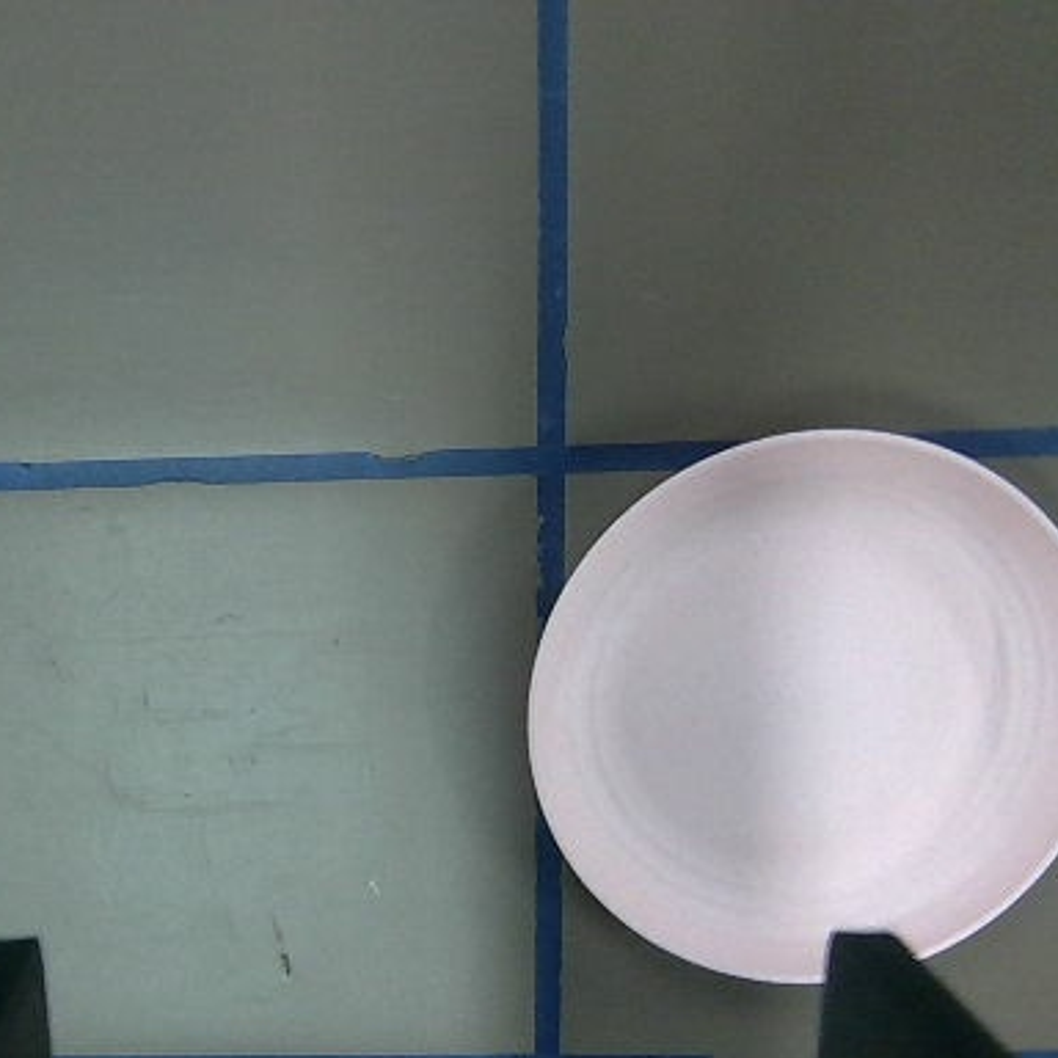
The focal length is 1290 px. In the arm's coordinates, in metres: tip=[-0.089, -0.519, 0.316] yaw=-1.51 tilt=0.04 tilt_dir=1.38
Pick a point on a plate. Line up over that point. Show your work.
Plate: pixel (822, 681)
Where the gripper would land: (425, 592)
Gap right in the image ≈ 0.142 m
Gap up in the image ≈ -0.033 m
Image right, in the arm's axes = (cos(yaw), sin(yaw)) = (cos(-1.51), sin(-1.51)) = (0.061, -0.998)
Image up, in the arm's axes = (-sin(yaw), cos(yaw)) = (0.998, 0.061)
Move = gap right * image right + gap up * image up = 0.142 * (0.061, -0.998) + (-0.033) * (0.998, 0.061) = (-0.024, -0.144) m
Target = tip + move = (-0.089, -0.519) + (-0.024, -0.144) = (-0.113, -0.663) m
Distance to move = sqrt((-0.024)^2 + (-0.144)^2) = 0.146 m
Lined up to begin with (within 0.02 m)? 0.146 >= 0.02, so no
